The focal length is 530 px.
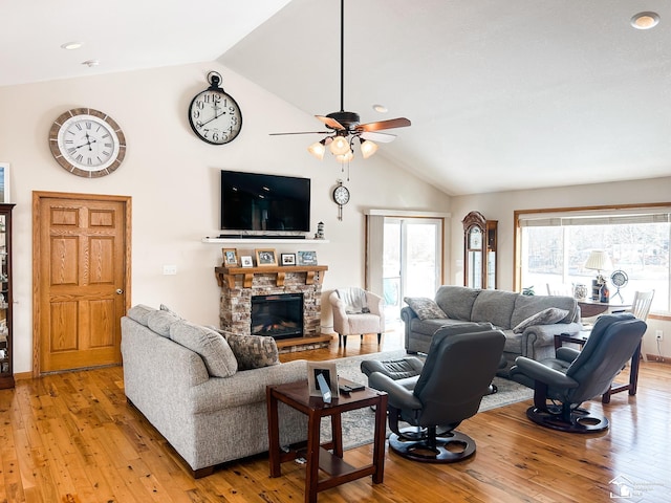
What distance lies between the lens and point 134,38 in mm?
4723

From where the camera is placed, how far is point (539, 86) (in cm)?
518

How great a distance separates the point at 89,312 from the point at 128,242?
2.95 feet

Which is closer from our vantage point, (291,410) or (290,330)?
(291,410)

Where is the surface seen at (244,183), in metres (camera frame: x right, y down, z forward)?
(-1.19, -0.89, 6.91)

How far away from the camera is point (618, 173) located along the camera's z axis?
6.61 metres

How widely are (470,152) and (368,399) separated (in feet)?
16.2

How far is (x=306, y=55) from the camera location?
5.92m

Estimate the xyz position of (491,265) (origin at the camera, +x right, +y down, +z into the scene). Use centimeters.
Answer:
(245, 22, 825)

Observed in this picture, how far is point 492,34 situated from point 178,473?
423cm

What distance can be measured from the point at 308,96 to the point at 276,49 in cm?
105

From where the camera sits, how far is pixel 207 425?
10.7 feet

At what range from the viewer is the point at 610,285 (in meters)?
6.89

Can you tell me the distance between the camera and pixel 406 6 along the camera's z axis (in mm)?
4547

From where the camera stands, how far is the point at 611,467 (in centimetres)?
344

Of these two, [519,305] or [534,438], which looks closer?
[534,438]

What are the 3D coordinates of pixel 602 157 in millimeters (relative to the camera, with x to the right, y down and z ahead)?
(3197, -1124, 6293)

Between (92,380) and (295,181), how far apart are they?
11.7 feet

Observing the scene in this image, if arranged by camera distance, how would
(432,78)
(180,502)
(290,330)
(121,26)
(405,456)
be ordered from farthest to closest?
(290,330)
(432,78)
(121,26)
(405,456)
(180,502)

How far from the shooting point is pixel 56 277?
5734 mm

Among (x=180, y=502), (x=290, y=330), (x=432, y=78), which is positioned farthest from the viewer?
(x=290, y=330)

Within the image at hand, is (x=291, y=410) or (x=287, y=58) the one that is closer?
(x=291, y=410)

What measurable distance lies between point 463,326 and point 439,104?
3428 mm
